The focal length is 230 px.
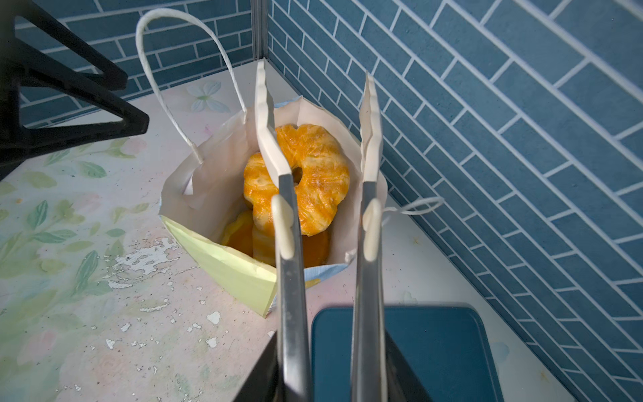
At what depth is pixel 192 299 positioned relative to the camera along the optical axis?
1.283ft

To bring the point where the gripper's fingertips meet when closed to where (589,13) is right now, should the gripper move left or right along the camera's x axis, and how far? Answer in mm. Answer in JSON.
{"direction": "right", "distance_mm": 282}

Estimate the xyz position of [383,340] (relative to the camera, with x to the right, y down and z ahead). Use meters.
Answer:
(0.018, 0.037, 0.070)

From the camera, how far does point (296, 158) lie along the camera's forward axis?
0.26m

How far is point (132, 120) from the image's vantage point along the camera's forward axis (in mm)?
159

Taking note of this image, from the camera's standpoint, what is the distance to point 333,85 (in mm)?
554

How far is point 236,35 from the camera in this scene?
619 millimetres

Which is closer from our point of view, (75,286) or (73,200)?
(75,286)

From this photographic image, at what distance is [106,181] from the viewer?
0.43 meters

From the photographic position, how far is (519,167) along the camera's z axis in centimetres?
36.1

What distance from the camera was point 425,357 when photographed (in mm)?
445

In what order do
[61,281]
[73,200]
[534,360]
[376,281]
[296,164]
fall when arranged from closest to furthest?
[376,281]
[296,164]
[61,281]
[73,200]
[534,360]

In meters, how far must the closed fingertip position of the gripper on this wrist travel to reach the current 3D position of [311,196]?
0.17

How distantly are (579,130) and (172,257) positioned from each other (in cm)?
64.3

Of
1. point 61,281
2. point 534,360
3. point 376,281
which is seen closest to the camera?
point 376,281

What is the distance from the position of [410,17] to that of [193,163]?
1.279 feet

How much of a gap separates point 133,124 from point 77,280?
370mm

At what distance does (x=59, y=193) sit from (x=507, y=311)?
3.083 ft

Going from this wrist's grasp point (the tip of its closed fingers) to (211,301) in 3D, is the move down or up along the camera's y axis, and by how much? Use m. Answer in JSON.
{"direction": "down", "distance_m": 0.098}

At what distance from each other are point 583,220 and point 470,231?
0.17m

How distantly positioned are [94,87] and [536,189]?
0.52 meters

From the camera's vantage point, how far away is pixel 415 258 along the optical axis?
540 millimetres

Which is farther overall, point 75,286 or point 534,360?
point 534,360

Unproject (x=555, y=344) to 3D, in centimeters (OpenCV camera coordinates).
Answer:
(48.5, 26.4, 47.8)

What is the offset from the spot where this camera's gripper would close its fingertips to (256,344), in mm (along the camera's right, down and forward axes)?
(-121, 164, 294)

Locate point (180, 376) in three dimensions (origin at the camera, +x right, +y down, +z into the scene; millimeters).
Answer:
(-227, 238, 348)

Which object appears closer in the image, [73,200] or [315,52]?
[73,200]
